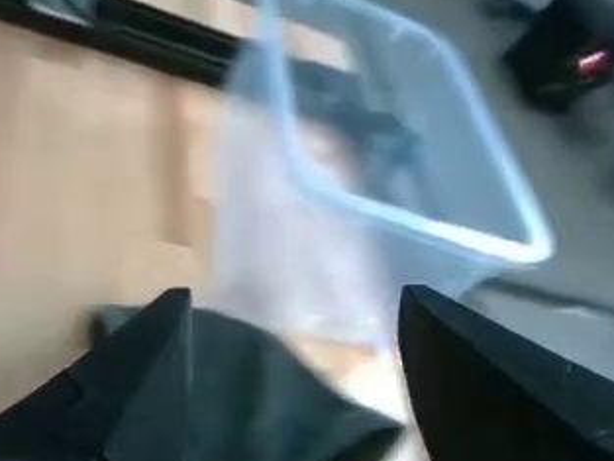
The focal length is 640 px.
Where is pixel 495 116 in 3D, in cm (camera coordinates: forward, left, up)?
(314.0, -89.3, 54.7)

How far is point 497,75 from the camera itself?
353.9 centimetres

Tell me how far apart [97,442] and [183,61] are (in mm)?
561

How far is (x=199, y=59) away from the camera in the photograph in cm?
59.6

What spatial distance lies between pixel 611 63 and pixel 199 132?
3.337 metres

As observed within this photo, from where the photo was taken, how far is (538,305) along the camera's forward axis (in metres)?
2.306

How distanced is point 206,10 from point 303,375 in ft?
1.409

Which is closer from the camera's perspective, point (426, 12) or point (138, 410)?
point (138, 410)

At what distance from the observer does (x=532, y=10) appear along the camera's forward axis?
4.175m

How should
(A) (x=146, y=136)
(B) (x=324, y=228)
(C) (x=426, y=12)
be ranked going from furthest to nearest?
1. (C) (x=426, y=12)
2. (A) (x=146, y=136)
3. (B) (x=324, y=228)

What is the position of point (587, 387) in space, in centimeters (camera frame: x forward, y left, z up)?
(7.3, -3.0, -1.7)

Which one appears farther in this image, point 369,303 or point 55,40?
point 55,40

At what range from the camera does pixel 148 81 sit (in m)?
0.557

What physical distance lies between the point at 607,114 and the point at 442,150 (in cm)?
339.2

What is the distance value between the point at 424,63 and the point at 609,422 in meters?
0.522

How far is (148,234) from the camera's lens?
0.445 m

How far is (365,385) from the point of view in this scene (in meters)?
0.461

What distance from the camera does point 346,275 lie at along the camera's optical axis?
1.341ft

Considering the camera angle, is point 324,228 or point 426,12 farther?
point 426,12

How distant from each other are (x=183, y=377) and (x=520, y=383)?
4.8 centimetres

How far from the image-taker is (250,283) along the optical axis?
46.6cm

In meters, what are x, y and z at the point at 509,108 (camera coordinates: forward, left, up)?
(3.308, -1.009, 0.616)

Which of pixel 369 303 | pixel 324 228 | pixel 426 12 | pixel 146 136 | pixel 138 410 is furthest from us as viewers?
pixel 426 12
